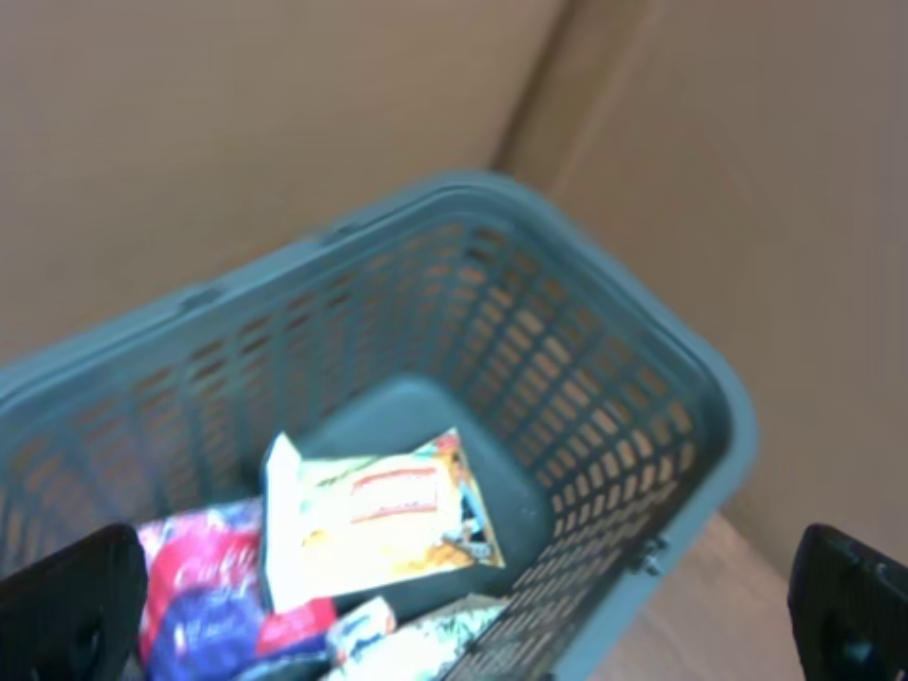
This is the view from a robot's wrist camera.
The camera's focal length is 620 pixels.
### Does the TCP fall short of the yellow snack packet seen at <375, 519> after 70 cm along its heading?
nope

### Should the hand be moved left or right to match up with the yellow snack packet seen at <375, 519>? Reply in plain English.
The yellow snack packet seen at <375, 519> lies to the gripper's left.

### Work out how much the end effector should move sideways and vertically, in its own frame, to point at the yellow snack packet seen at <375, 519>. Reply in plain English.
To center the yellow snack packet seen at <375, 519> on the tool axis, the gripper moves 6.8 cm to the left and 28.3 cm down.

